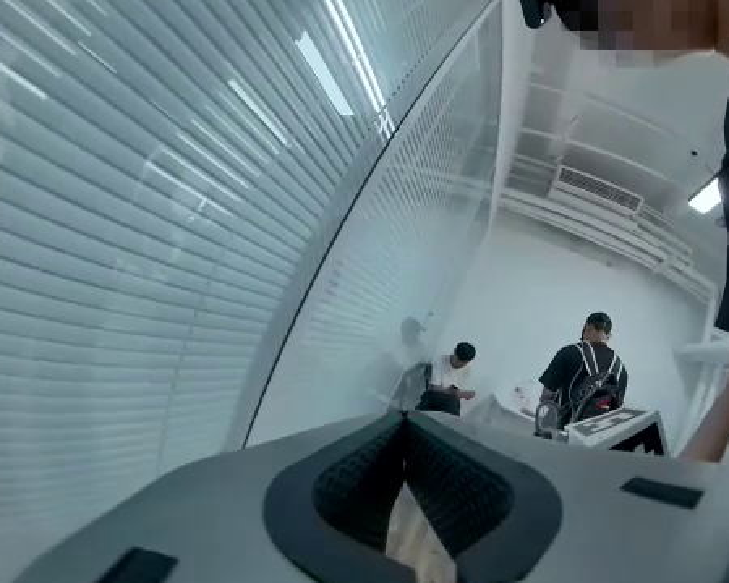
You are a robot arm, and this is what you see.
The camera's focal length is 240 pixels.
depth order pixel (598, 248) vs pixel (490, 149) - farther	Pixel (598, 248).
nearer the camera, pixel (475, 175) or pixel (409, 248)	Pixel (409, 248).
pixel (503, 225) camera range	2112 mm.
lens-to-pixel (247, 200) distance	288 mm.
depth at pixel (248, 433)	430 mm.
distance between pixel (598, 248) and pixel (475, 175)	1917 mm.
